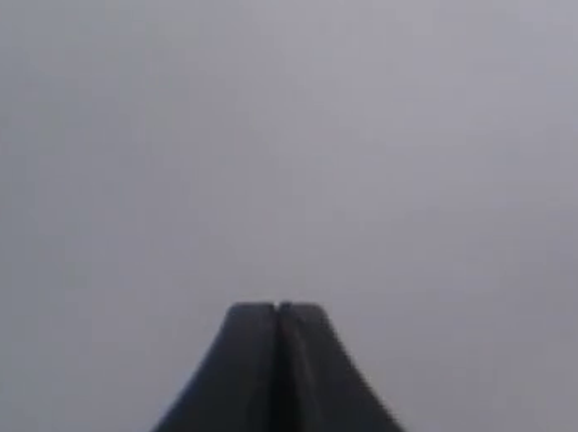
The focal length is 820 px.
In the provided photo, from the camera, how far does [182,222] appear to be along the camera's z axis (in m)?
0.580

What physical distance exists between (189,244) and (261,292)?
2.57 inches

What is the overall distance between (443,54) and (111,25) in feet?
0.780

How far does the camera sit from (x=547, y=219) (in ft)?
2.152

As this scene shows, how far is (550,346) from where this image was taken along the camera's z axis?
0.688 metres

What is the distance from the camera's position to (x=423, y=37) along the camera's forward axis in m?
0.585

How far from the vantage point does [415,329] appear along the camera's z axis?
652mm

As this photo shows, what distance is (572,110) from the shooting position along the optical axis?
629mm

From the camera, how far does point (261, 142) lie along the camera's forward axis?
22.73 inches

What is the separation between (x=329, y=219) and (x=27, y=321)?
223 mm

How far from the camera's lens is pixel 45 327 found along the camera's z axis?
1.884 ft

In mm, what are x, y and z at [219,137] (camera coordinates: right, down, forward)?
(-48, -55, 569)

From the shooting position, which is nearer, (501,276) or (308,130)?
(308,130)

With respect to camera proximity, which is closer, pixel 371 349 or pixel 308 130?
pixel 308 130

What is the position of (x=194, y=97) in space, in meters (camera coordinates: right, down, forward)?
(-0.065, -0.081, 0.556)

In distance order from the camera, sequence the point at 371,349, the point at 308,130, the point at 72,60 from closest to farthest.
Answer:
the point at 72,60
the point at 308,130
the point at 371,349

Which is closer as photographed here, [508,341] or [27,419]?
[27,419]

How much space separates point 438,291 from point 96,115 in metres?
0.294

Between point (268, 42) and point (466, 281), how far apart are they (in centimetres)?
24.8

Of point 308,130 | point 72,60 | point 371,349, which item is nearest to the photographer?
point 72,60

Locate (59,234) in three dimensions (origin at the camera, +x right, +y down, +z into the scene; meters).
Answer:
(-0.156, 0.012, 0.560)

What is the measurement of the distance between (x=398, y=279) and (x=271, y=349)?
54.1cm

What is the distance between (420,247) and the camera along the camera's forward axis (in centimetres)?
63.4
